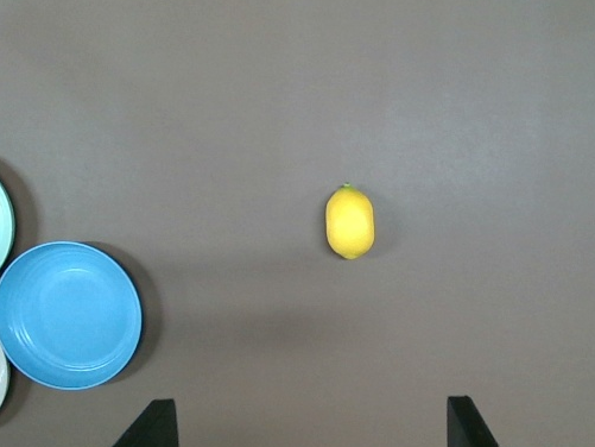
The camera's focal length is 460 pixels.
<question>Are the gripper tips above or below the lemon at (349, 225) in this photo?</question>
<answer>Below</answer>
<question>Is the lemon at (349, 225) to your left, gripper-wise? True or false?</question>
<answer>False</answer>
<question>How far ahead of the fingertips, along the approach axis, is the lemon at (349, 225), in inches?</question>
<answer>14.8 in</answer>
